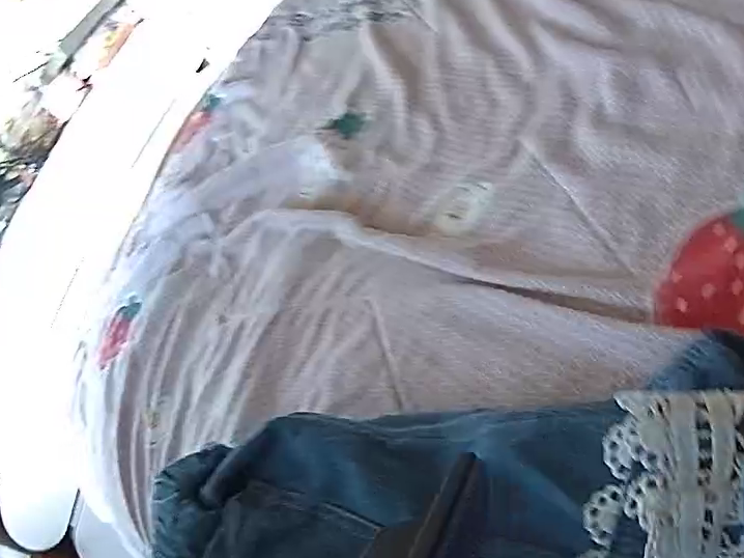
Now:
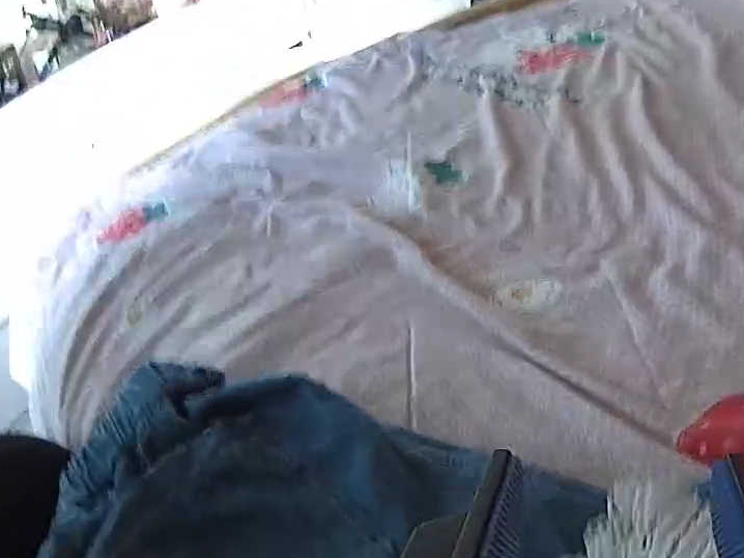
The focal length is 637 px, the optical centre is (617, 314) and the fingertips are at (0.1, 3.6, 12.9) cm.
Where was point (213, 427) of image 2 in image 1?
[230, 507]
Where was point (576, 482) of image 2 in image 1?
[566, 401]
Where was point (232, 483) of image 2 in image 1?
[268, 551]
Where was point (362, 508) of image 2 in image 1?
[372, 521]
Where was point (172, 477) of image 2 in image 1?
out of view
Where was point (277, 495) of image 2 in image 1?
[305, 543]
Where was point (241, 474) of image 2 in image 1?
[271, 539]
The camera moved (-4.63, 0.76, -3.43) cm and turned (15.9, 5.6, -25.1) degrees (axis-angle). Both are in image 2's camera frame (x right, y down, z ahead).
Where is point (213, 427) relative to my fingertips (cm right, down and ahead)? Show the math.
Same point in image 1: (230, 507)
Lens distortion: too large to triangulate
Depth ~ 21.6 cm
Right of the camera ~ -16.3 cm
Down from the camera ~ 4.6 cm
Offset = (right, down, depth) - fingertips = (-16.3, 4.6, 21.6) - (0.1, 3.6, 12.9) = (-16.4, 1.0, 8.7) cm
Is that point where the fingertips would close? no
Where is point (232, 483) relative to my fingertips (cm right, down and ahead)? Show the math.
Same point in image 1: (268, 551)
Lens distortion: too large to triangulate
Depth ~ 20.5 cm
Right of the camera ~ -14.7 cm
Down from the camera ~ 6.5 cm
Offset = (right, down, depth) - fingertips = (-14.7, 6.5, 20.5) - (0.1, 3.6, 12.9) = (-14.8, 2.9, 7.6) cm
Is that point where the fingertips would close? no
